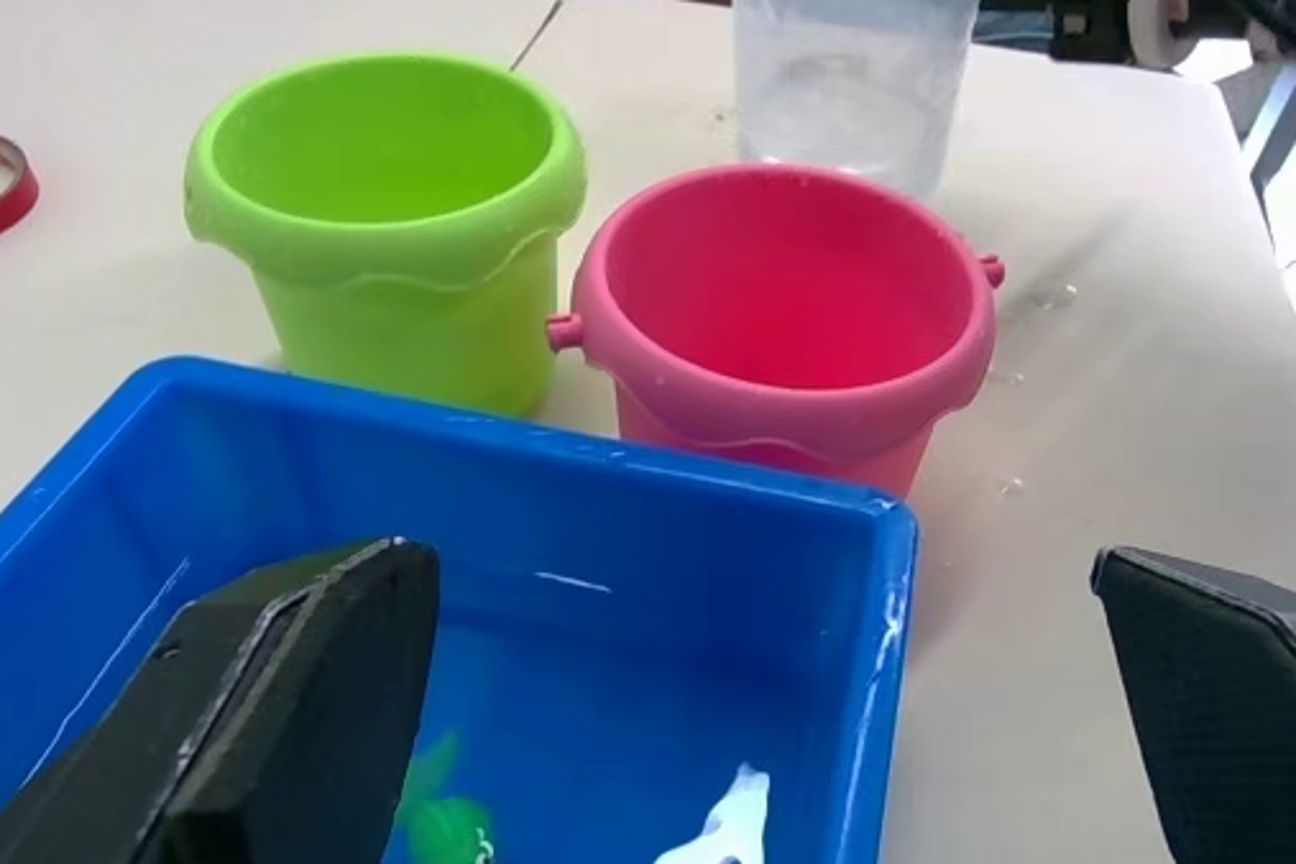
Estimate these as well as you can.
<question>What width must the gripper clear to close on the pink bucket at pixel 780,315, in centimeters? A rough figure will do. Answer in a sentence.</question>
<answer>The width across the pink bucket at pixel 780,315 works out to 10 cm.</answer>
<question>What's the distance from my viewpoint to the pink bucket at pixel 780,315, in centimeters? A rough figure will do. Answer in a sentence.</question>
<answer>Relative to the camera, the pink bucket at pixel 780,315 sits at a depth of 32 cm.</answer>
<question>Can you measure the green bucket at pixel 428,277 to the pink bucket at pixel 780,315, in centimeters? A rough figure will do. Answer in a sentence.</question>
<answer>The 3D distance between the green bucket at pixel 428,277 and the pink bucket at pixel 780,315 comes to 11 cm.</answer>
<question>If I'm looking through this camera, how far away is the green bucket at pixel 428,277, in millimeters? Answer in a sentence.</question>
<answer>The green bucket at pixel 428,277 sits 269 mm from the camera.</answer>
